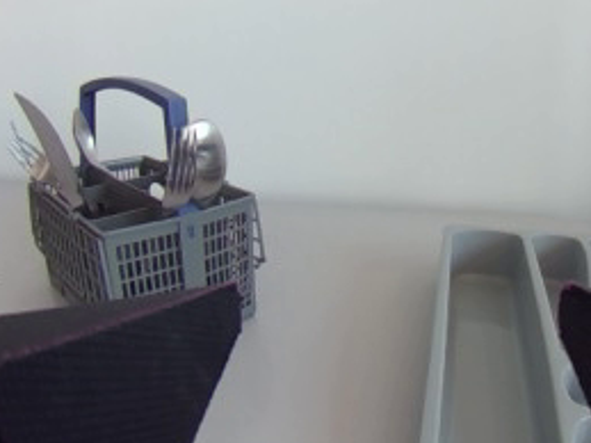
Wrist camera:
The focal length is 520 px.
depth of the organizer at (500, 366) 39.1 centimetres, roughly.
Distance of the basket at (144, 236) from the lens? Depth: 37.7 centimetres.
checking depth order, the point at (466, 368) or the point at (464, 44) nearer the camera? Looks like the point at (466, 368).
